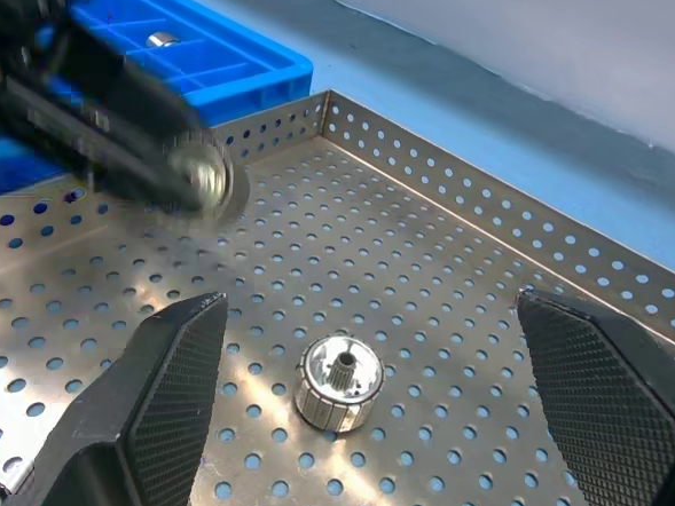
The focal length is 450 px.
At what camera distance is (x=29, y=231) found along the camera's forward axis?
0.741 ft

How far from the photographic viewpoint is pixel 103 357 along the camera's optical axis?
0.202m

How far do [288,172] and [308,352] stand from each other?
180mm

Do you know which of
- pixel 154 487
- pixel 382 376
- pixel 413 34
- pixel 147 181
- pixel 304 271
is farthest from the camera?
pixel 413 34

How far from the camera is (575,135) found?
50.5 cm

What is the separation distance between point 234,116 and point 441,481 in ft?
0.874

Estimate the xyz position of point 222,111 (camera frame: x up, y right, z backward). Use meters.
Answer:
(0.100, -0.081, -0.317)

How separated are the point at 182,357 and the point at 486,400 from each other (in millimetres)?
200

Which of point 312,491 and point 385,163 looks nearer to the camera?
point 312,491

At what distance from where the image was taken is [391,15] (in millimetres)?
643

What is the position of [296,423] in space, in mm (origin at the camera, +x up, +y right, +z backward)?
(-76, -19, -202)

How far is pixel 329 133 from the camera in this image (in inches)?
15.12

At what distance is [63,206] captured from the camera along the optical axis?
0.234 metres

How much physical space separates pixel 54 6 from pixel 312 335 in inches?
7.07

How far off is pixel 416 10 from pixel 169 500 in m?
0.673

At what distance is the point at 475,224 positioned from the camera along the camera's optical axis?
33.8cm

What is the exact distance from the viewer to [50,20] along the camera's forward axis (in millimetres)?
160

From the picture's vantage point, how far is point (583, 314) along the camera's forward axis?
0.081 m

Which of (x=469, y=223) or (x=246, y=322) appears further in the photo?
(x=469, y=223)

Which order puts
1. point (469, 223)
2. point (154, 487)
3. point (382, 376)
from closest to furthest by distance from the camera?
point (154, 487)
point (382, 376)
point (469, 223)

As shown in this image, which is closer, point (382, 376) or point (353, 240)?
point (382, 376)

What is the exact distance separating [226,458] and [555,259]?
0.246m

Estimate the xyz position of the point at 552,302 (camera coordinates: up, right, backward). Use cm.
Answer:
(-1.0, 4.3, -9.1)
